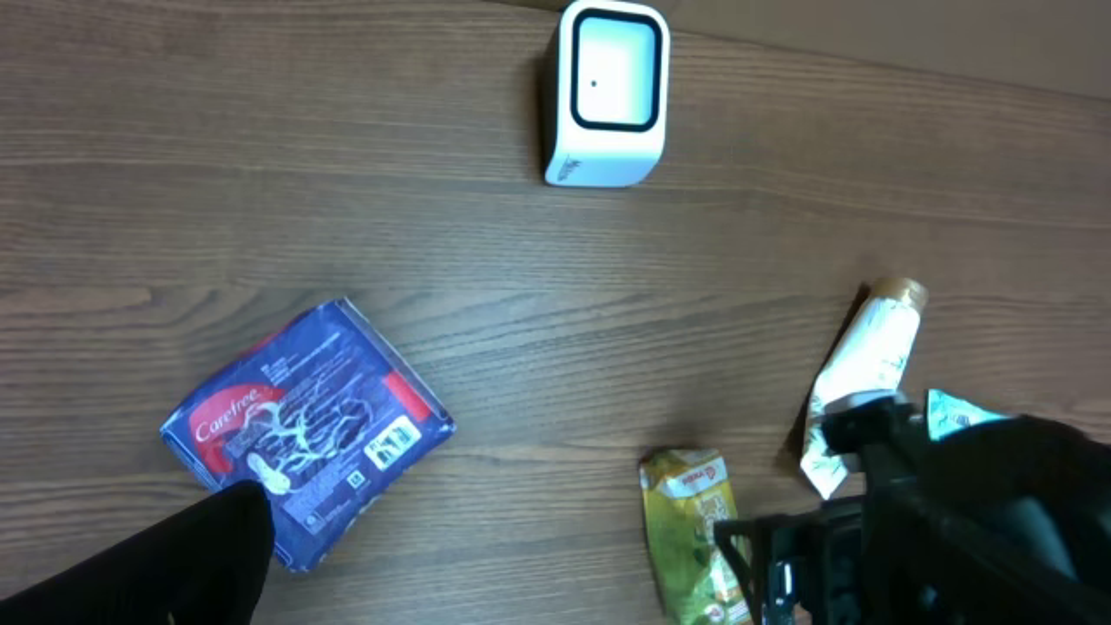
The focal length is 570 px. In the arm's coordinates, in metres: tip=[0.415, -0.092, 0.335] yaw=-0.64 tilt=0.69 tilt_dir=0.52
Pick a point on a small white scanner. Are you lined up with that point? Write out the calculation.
Small white scanner: pixel (603, 94)
Going straight down, the gripper lands at: (419, 434)
Error right in the picture ≈ 0.121 m
Error up in the picture ≈ 0.250 m
Picture right, in the arm's axes = (cos(yaw), sin(yaw)) = (cos(-0.64), sin(-0.64)) = (0.802, -0.597)
Picture up, in the arm's axes = (-sin(yaw), cos(yaw)) = (0.597, 0.802)
Move = error right * picture right + error up * picture up = 0.121 * (0.802, -0.597) + 0.250 * (0.597, 0.802) = (0.246, 0.128) m
New position = tip + move = (0.415, -0.092) + (0.246, 0.128) = (0.661, 0.036) m
Length of the move = sqrt(0.246^2 + 0.128^2) = 0.277 m
Lined up (within 0.02 m)? 0.277 >= 0.02, so no
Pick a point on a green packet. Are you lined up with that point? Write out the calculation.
Green packet: pixel (684, 478)
Going straight down, the gripper lands at: (419, 434)
Error right in the picture ≈ 0.198 m
Error up in the picture ≈ -0.035 m
Picture right, in the arm's axes = (cos(yaw), sin(yaw)) = (cos(-0.64), sin(-0.64)) = (0.802, -0.597)
Picture up, in the arm's axes = (-sin(yaw), cos(yaw)) = (0.597, 0.802)
Move = error right * picture right + error up * picture up = 0.198 * (0.802, -0.597) + (-0.035) * (0.597, 0.802) = (0.138, -0.146) m
New position = tip + move = (0.415, -0.092) + (0.138, -0.146) = (0.553, -0.238) m
Length of the move = sqrt(0.138^2 + (-0.146)^2) = 0.201 m
Lined up (within 0.02 m)? 0.201 >= 0.02, so no
